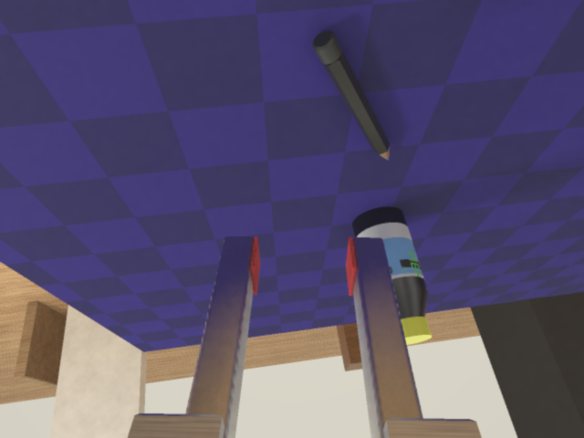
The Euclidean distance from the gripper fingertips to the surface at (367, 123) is 8.9 cm.
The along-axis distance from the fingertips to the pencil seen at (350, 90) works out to 7.0 cm.
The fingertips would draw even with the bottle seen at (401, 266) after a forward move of 8.5 cm.
